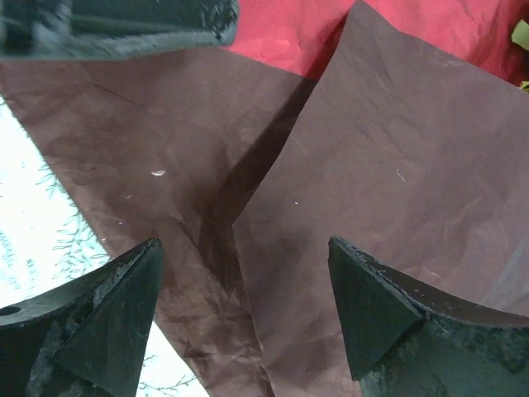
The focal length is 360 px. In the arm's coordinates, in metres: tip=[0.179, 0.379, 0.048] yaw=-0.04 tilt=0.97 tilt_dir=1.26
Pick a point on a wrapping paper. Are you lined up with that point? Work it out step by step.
Wrapping paper: at (431, 167)
Spot straight below the gripper: (240, 245)
Gap right in the image ≈ 0.119 m
Gap up in the image ≈ 0.040 m
Image right, in the arm's axes = (cos(yaw), sin(yaw)) = (cos(-0.04), sin(-0.04)) = (0.999, -0.040)
Image up, in the arm's axes = (-sin(yaw), cos(yaw)) = (0.040, 0.999)
Move = gap right · image right + gap up · image up = 0.119 · (0.999, -0.040) + 0.040 · (0.040, 0.999) = (0.120, 0.035) m
Goal = tip + move = (0.179, 0.379) + (0.120, 0.035) = (0.299, 0.414) m
Length of the move = √(0.120² + 0.035²) = 0.125 m
Lined up (within 0.02 m)? 0.125 ≥ 0.02, so no
